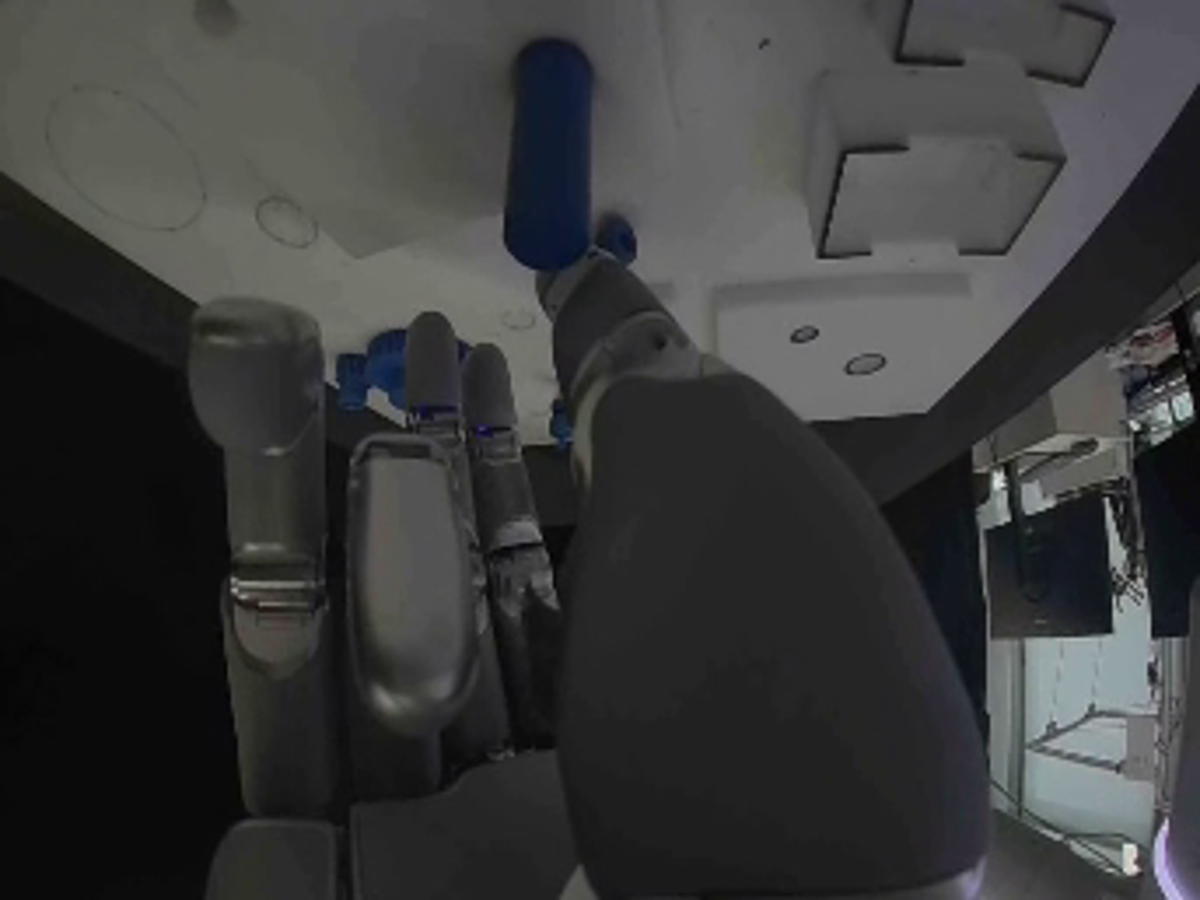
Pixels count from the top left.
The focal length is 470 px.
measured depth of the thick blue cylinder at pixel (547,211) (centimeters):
7
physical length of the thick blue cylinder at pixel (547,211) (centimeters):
4
